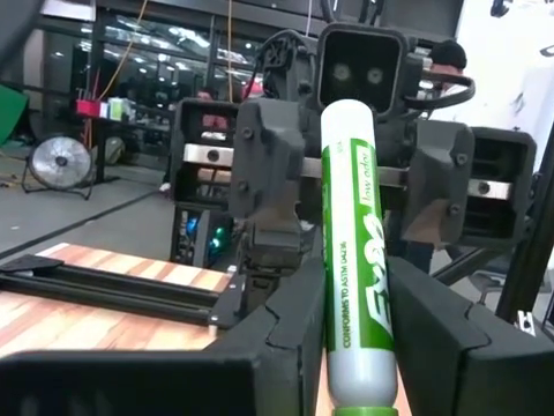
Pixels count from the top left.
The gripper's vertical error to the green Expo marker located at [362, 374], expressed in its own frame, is 0.7cm down.
